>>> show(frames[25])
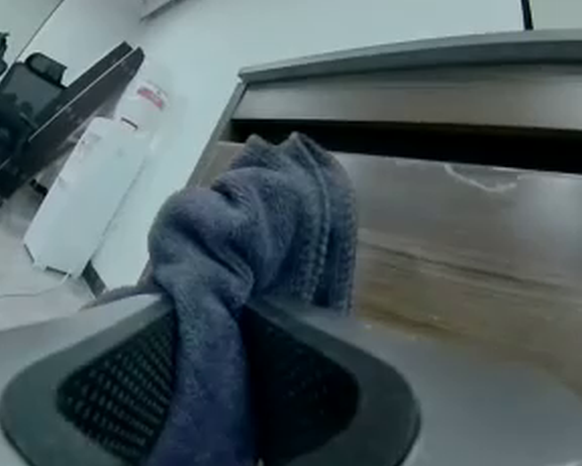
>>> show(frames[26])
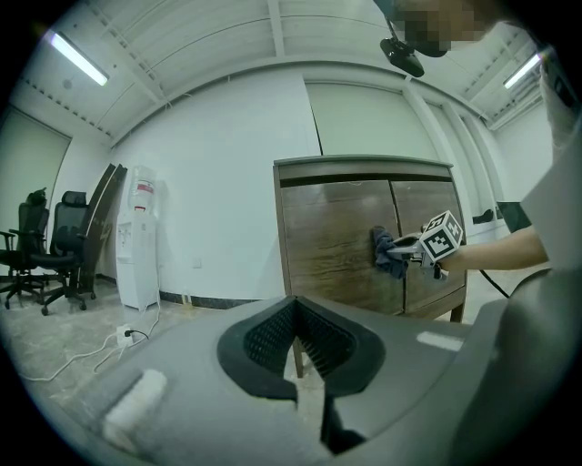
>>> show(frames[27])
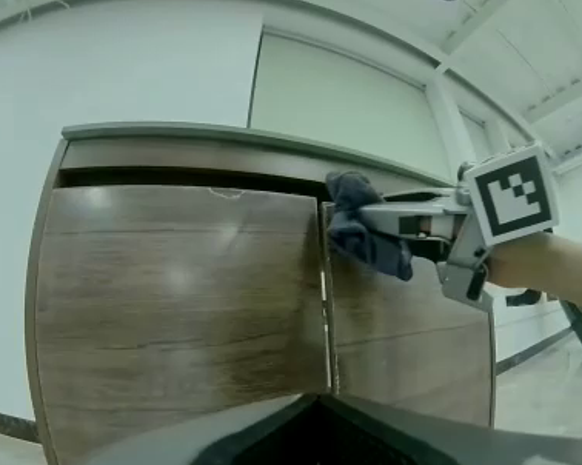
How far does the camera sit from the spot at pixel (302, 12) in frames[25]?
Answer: 1176mm
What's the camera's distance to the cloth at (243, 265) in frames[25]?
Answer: 105mm
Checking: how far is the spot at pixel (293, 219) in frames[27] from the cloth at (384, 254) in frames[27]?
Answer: 124mm
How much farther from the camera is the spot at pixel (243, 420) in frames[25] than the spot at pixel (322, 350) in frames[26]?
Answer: 39mm
